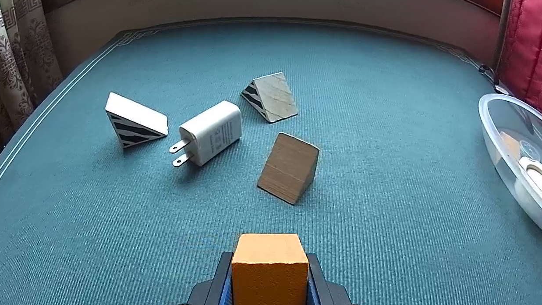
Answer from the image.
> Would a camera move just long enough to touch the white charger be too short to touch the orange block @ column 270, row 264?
No
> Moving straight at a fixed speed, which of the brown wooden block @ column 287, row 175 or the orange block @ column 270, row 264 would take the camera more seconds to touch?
The brown wooden block
